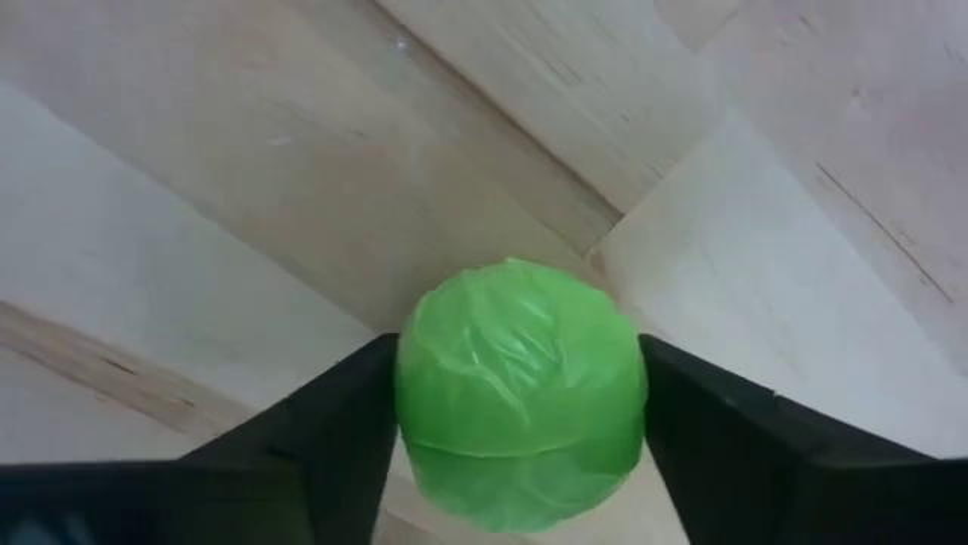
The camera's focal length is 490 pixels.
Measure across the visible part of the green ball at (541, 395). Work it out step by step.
Actual size ≈ 4.6 cm
Edges: (395, 395), (646, 395)
Apparent size = 646 - 395 = 251 px
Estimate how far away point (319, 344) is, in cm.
11.6
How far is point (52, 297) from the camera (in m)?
0.107
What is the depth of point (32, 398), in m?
0.117
